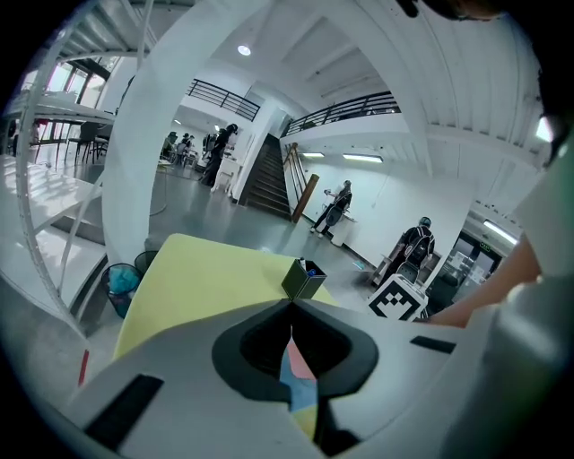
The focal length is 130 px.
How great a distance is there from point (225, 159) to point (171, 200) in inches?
58.56

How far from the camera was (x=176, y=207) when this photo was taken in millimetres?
1353

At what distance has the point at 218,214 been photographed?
1.761m

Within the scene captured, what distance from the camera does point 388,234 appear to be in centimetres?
257.1

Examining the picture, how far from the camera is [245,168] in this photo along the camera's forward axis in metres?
2.394

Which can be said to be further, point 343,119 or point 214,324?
point 343,119

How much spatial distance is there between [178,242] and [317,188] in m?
4.449

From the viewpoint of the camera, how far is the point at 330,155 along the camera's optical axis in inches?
164.56

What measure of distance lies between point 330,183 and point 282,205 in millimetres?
1842

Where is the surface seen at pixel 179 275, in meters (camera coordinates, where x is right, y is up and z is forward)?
(-0.285, -0.112, 0.290)

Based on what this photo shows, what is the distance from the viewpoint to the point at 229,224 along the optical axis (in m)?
1.671

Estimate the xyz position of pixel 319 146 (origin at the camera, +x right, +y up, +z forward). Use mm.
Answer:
(1000, 2807, 3920)

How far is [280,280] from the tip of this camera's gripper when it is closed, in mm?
394

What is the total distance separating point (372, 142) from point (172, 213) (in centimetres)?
372.9

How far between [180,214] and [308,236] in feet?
7.413

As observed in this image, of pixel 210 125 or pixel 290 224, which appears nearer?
pixel 290 224

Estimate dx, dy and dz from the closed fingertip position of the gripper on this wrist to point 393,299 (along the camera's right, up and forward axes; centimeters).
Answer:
(13.3, -3.7, 3.5)

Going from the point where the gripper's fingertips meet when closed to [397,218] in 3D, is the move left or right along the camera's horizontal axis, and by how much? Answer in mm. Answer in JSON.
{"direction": "right", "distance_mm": 2343}

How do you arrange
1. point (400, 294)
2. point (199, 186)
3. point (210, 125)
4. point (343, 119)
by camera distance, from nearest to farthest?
1. point (400, 294)
2. point (199, 186)
3. point (343, 119)
4. point (210, 125)

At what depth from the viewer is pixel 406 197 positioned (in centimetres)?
235.8

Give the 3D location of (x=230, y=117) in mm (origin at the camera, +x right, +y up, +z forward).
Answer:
(-2161, 4232, 3870)

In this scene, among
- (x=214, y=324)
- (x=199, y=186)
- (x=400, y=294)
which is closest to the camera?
(x=214, y=324)

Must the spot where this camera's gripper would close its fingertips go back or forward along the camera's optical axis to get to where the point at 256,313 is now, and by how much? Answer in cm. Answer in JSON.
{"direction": "back", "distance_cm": 3.5}

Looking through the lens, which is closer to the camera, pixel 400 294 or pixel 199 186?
pixel 400 294

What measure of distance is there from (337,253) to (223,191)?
2.856 m

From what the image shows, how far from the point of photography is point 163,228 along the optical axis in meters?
0.952

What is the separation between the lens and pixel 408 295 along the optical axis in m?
0.135
